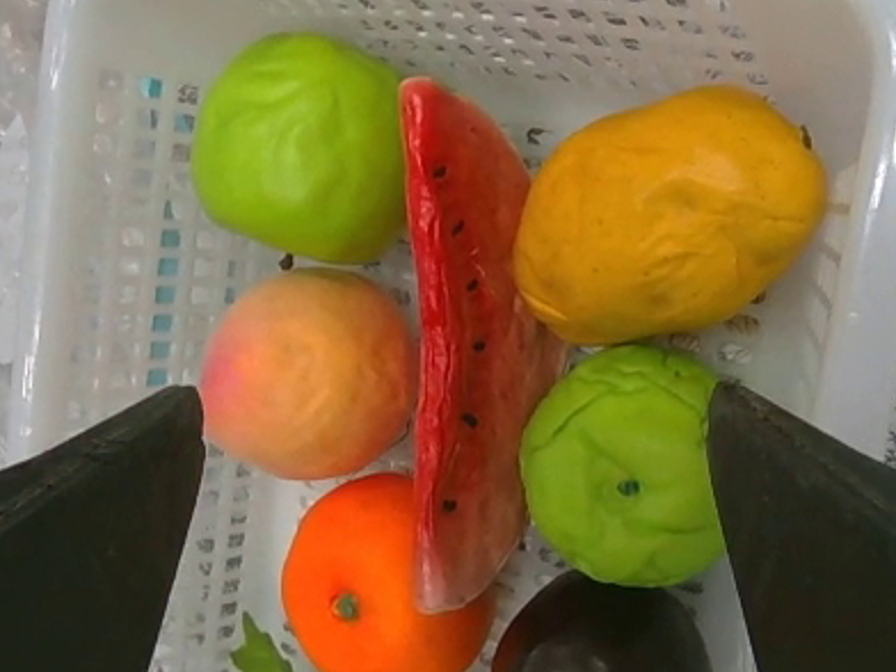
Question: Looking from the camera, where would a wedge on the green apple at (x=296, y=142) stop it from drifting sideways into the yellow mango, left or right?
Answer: right

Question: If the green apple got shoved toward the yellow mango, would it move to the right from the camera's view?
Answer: yes

